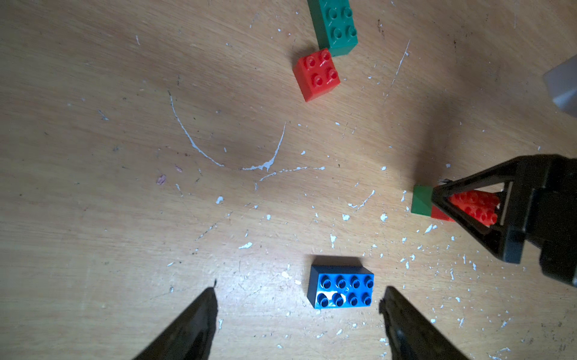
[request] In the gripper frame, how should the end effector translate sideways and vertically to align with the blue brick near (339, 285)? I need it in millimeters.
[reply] right 45 / down 87
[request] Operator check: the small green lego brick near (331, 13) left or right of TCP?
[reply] right
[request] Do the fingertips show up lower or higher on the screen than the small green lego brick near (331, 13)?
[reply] lower
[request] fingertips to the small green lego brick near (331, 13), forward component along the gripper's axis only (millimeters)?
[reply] 174
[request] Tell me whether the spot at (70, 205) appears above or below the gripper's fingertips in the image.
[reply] above
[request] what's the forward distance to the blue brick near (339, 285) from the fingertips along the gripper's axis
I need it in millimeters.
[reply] 71
